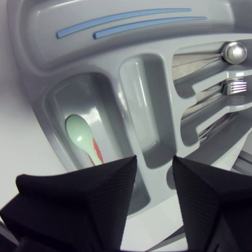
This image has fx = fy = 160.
Query: Estimate the true distance between the surface at x=120, y=112 and the green spoon at x=81, y=136. In cm, please. Just the number.
Result: 5.2
Query: the depth at the green spoon at x=81, y=136? In cm, please. Just the number.
Result: 15.9
Query: Let me check the distance from the surface at x=224, y=77 to the surface at x=100, y=21. In cm, please. Just the number.
Result: 20.1
Query: So how far is the surface at x=223, y=9 from the surface at x=59, y=162? In cm, please. Just the number.
Result: 35.4
Query: please estimate depth for the surface at x=173, y=220
In cm, please. Just the number.
Result: 34.0
Query: How far into the scene is the surface at x=223, y=9, counting from the camera? In cm, please. Just the number.
Result: 19.0
Query: Quick one: the surface at x=59, y=162 nearer the lens than the surface at x=100, y=21?
Result: No
Query: Measure how far the surface at x=173, y=220 and the surface at x=85, y=130 are from each other. In cm, please. Just the number.
Result: 33.4
